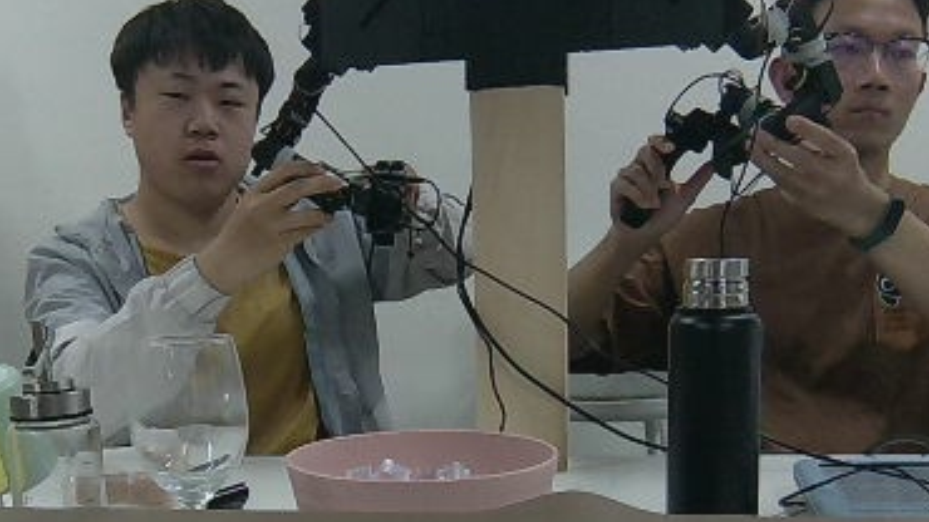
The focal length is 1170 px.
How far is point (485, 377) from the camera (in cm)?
121.7
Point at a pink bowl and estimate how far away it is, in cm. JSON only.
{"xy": [435, 450], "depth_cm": 92.5}
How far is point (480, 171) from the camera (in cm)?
118.9
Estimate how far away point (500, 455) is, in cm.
89.8
